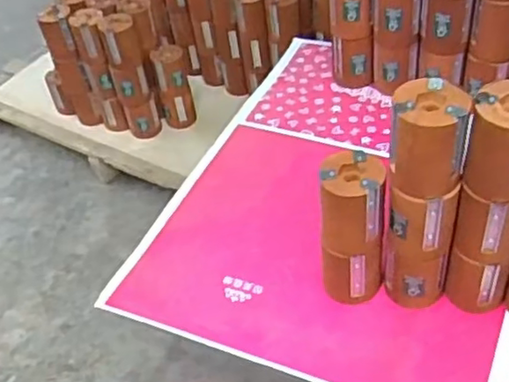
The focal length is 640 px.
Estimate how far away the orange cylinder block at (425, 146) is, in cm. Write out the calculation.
Edge pixels: (433, 77), (427, 199)
Actual size ≈ 12.9 cm
Size in pixels = √((433 - 427)² + (199 - 77)²) = 122 px
Distance from the camera = focal length · actual size / size in pixels = 640 · 12.9 / 122 = 67.7 cm
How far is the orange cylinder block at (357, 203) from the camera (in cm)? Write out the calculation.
Edge pixels: (352, 150), (352, 255)
Actual size ≈ 12.3 cm
Size in pixels = 255 - 150 = 105 px
Distance from the camera = focal length · actual size / size in pixels = 640 · 12.3 / 105 = 75.0 cm
